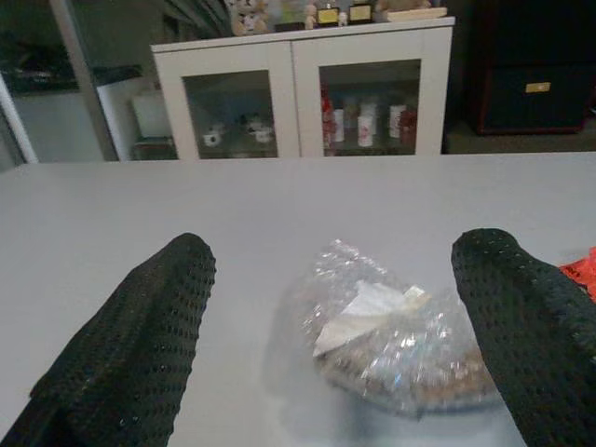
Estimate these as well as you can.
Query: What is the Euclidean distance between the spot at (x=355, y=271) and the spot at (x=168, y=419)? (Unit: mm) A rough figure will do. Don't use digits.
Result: two hundred fourteen millimetres
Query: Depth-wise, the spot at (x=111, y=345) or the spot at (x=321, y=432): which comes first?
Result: the spot at (x=111, y=345)
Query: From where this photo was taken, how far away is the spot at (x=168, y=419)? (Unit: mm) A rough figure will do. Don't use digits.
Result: seventy millimetres
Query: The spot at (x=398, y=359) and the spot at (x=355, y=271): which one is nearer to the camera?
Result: the spot at (x=398, y=359)
